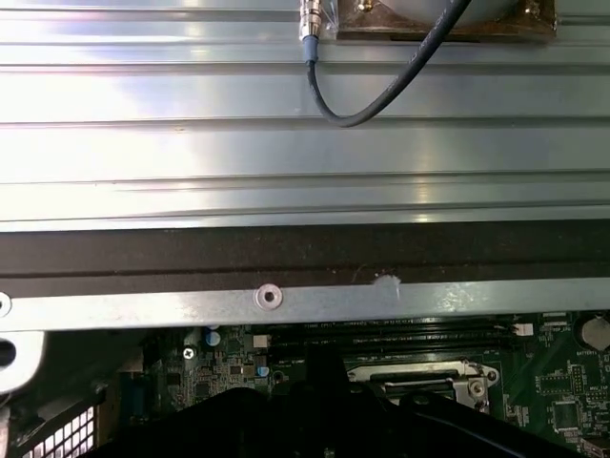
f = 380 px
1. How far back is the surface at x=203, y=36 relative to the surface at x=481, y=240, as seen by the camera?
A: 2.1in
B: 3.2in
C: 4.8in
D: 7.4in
D
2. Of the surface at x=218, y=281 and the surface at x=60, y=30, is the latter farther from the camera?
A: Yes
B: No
A
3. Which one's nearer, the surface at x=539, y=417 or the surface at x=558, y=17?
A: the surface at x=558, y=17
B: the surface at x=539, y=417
B
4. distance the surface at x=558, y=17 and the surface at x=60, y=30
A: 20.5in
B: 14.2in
B
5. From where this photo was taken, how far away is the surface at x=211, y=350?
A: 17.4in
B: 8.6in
B
